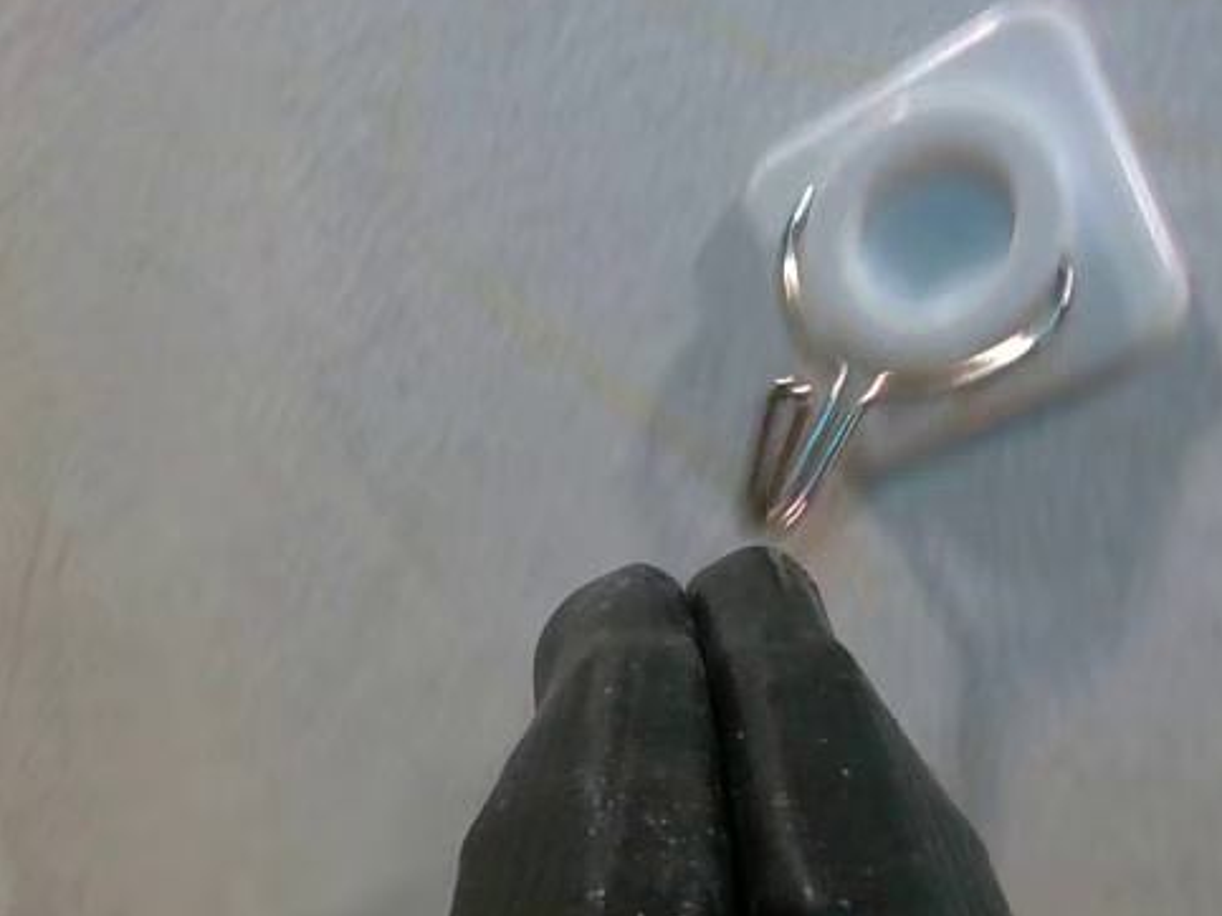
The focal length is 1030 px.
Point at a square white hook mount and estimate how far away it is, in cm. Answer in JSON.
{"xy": [967, 246], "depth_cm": 11.2}
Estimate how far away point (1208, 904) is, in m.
0.107
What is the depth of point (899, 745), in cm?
7.2
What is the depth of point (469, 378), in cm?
15.6
